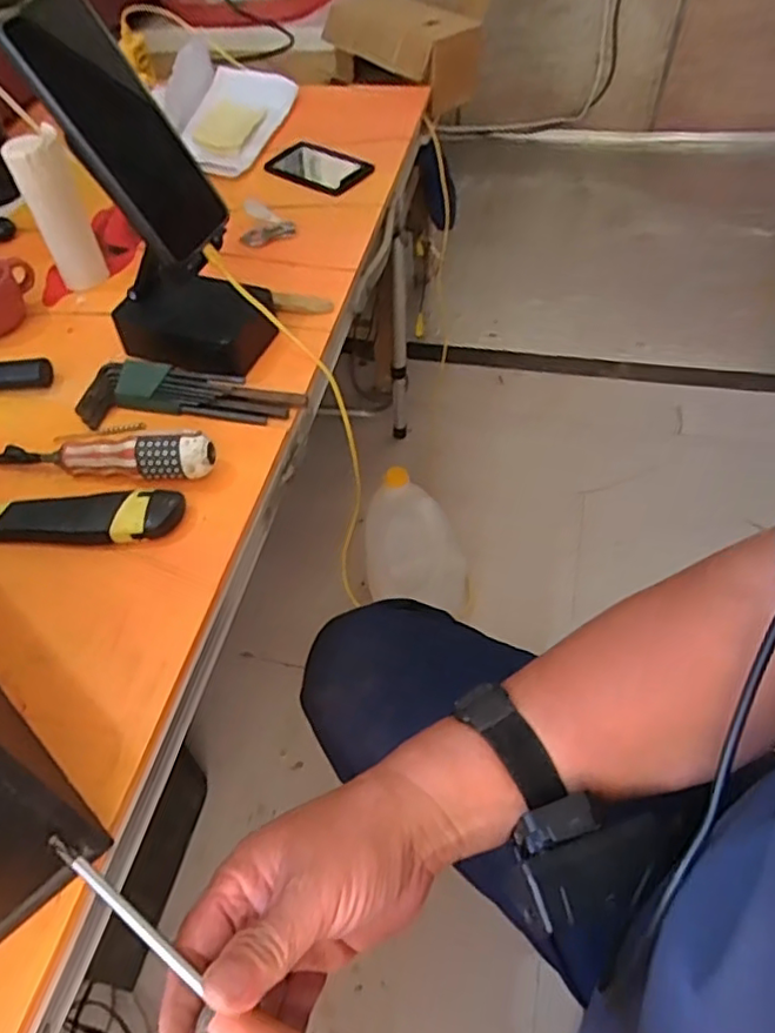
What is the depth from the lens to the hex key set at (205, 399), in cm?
53.9
